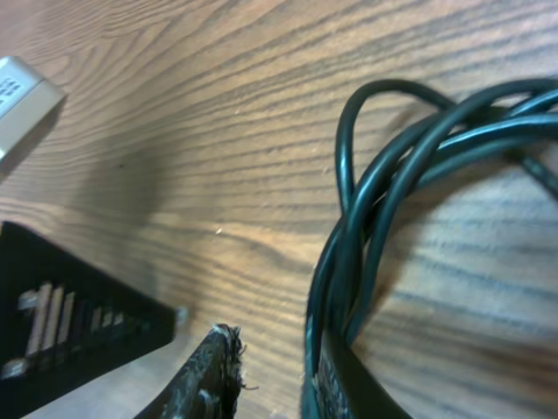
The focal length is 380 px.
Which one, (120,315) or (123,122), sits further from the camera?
(123,122)

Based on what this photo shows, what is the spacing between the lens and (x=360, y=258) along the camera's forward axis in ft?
0.353

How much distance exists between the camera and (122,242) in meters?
0.226

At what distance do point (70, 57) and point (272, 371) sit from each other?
0.978 feet

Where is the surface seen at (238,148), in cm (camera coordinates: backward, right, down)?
(-18.1, -1.9, -2.9)

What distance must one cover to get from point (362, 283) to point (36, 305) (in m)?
0.111

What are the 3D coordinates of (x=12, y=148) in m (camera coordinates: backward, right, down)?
(-0.137, -0.097, -0.022)

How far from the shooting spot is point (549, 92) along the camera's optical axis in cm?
9.7

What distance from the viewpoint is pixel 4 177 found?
0.148 meters

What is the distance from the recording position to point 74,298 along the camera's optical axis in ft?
0.472

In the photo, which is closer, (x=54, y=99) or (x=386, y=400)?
(x=386, y=400)

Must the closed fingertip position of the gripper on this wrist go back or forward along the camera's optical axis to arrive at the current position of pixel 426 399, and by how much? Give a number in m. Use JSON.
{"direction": "forward", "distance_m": 0.023}

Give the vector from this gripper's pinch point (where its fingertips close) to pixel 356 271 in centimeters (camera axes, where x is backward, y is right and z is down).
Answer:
(-1.2, 2.1, -1.7)

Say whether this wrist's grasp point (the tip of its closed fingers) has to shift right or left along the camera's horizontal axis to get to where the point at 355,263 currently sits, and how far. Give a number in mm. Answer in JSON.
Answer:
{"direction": "right", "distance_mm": 20}

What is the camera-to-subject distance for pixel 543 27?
0.114 meters

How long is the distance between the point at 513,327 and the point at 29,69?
7.52 inches

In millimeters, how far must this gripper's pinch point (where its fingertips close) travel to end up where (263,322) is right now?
66

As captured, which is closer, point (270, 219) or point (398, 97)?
point (398, 97)

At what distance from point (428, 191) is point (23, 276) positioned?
140 millimetres

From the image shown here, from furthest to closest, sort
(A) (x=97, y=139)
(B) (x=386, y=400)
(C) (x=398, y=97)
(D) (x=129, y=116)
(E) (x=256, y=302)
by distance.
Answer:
(A) (x=97, y=139), (D) (x=129, y=116), (E) (x=256, y=302), (C) (x=398, y=97), (B) (x=386, y=400)

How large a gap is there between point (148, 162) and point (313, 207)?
118mm

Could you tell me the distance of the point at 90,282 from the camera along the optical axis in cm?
14.5

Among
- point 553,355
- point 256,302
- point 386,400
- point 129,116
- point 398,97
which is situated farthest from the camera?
point 129,116

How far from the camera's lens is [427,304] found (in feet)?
0.401

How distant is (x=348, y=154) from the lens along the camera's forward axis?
0.367ft

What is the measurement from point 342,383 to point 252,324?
10.0 cm

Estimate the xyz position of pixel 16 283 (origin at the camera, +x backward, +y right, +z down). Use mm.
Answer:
(-126, -87, 25)
